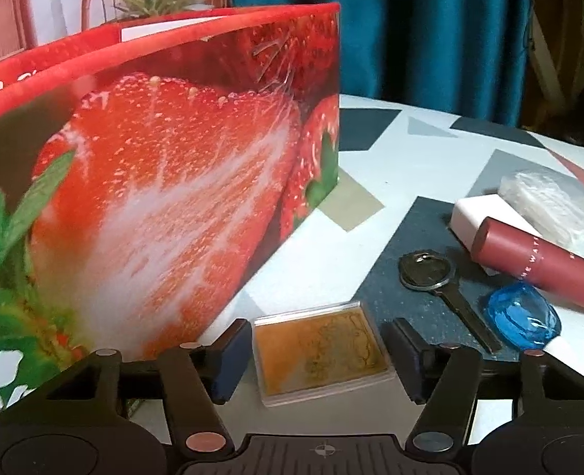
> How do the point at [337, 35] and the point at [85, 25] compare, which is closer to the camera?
The point at [337, 35]
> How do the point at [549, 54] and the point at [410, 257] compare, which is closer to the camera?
The point at [410, 257]
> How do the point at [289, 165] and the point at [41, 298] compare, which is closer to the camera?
The point at [41, 298]
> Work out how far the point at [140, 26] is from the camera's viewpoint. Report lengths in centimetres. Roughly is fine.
~29cm
